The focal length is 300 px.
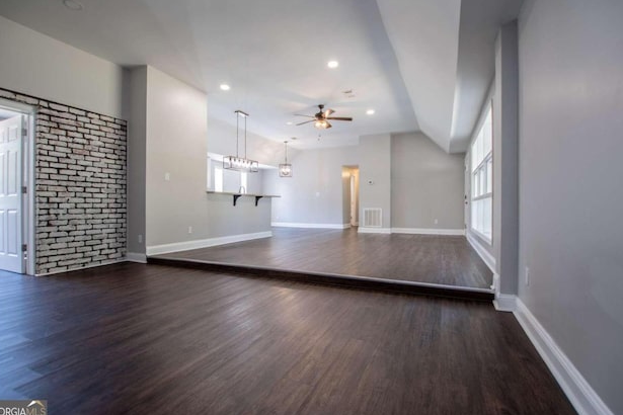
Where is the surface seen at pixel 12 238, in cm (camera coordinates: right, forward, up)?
(-393, 387, -40)

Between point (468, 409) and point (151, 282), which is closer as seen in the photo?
point (468, 409)

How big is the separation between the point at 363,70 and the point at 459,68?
1645 millimetres

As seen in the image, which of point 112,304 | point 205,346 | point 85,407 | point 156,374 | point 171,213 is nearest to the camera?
point 85,407

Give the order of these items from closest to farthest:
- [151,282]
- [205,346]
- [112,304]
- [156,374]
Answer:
[156,374]
[205,346]
[112,304]
[151,282]

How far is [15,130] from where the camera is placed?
3.84 metres

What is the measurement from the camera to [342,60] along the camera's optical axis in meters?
4.36

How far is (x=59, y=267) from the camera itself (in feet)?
12.8

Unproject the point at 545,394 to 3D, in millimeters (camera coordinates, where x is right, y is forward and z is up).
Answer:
(1089, 1410, -870)

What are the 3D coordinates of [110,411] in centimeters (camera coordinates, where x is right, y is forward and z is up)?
(-85, 125, -86)

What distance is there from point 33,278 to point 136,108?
8.88 ft

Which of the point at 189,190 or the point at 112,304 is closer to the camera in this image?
the point at 112,304

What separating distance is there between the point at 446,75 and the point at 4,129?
231 inches

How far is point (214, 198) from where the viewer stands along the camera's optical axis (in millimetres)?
5936

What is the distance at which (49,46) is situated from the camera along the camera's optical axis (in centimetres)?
373

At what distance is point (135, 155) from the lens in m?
4.66

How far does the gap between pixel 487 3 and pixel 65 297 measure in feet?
14.5

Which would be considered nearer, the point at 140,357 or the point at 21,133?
the point at 140,357

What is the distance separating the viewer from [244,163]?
279 inches

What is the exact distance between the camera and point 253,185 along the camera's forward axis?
11085 mm

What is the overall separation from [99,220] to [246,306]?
3171 mm

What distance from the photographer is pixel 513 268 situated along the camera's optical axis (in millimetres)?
2468

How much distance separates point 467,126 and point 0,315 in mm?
6918
